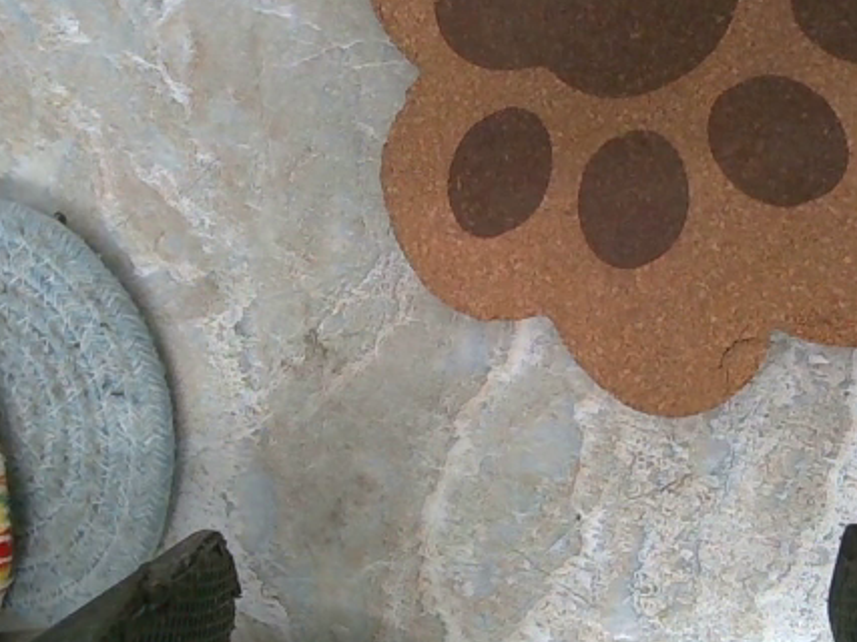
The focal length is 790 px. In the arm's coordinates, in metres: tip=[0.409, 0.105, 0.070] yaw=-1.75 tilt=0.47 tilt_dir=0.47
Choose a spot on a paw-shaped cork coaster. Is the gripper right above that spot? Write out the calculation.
Paw-shaped cork coaster: at (707, 33)
Going straight down, the gripper lands at: (624, 436)
Error right in the picture ~ 0.015 m
Error up in the picture ~ 0.075 m
Picture right, in the arm's axes = (cos(yaw), sin(yaw)) = (cos(-1.75), sin(-1.75)) = (-0.178, -0.984)
Picture up, in the arm's axes = (-sin(yaw), cos(yaw)) = (0.984, -0.178)
Move = error right * picture right + error up * picture up = 0.015 * (-0.178, -0.984) + 0.075 * (0.984, -0.178) = (0.071, -0.028) m
Target = tip + move = (0.409, 0.105) + (0.071, -0.028) = (0.480, 0.077) m
Distance to move = sqrt(0.071**2 + (-0.028)**2) = 0.076 m
Lined up (within 0.02 m)? 0.076 >= 0.02, so no
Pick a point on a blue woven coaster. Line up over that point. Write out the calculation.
Blue woven coaster: at (49, 328)
Going straight down, the gripper lands at: (624, 436)
Error right in the picture ~ -0.139 m
Error up in the picture ~ 0.016 m
Picture right, in the arm's axes = (cos(yaw), sin(yaw)) = (cos(-1.75), sin(-1.75)) = (-0.178, -0.984)
Picture up, in the arm's axes = (-sin(yaw), cos(yaw)) = (0.984, -0.178)
Move = error right * picture right + error up * picture up = -0.139 * (-0.178, -0.984) + 0.016 * (0.984, -0.178) = (0.040, 0.134) m
Target = tip + move = (0.409, 0.105) + (0.040, 0.134) = (0.449, 0.239) m
Distance to move = sqrt(0.040**2 + 0.134**2) = 0.140 m
Lined up already (within 0.02 m)? 0.140 >= 0.02, so no
